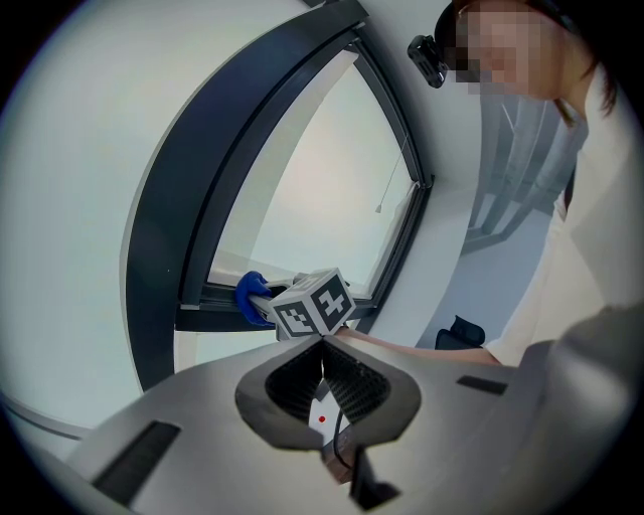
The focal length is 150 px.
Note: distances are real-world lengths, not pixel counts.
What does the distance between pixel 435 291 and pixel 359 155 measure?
0.711 metres

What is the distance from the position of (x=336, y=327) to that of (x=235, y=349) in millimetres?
387

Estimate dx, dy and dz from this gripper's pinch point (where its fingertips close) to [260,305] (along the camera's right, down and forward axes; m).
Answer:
(-0.112, 0.026, 0.131)

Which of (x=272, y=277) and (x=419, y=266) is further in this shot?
(x=419, y=266)

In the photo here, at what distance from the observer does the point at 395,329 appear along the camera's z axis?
28.81 inches

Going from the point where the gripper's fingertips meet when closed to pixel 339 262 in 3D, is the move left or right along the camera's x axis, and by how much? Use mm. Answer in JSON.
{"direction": "right", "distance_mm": 60}

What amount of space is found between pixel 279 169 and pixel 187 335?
449mm

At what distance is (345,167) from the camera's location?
0.427 meters

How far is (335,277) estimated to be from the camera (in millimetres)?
189

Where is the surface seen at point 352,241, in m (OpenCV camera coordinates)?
(0.121, -0.066, 0.582)

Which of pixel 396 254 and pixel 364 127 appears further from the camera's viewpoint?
pixel 396 254

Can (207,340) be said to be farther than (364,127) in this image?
No

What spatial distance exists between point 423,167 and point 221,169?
2.796ft

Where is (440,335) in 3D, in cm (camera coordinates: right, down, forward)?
(88.6, 57.5, 89.6)

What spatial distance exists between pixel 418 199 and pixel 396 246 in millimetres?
311

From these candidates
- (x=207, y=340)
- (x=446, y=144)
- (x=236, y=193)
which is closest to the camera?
(x=236, y=193)

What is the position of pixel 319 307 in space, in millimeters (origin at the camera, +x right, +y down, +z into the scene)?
(-2, 54, 164)

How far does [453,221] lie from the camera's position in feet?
2.153

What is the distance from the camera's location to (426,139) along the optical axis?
54.1 centimetres

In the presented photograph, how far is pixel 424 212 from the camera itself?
77.0 cm

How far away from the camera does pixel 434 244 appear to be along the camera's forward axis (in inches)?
27.78

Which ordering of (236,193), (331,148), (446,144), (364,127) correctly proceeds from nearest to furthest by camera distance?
(236,193)
(331,148)
(364,127)
(446,144)

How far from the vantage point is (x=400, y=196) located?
2.448 feet

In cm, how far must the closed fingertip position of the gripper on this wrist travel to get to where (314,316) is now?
5.5

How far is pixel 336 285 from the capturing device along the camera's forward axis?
0.616 ft

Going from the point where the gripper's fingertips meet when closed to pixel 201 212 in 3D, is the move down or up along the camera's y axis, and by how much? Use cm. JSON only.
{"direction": "up", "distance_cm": 11.7}

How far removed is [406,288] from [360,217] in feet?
1.576
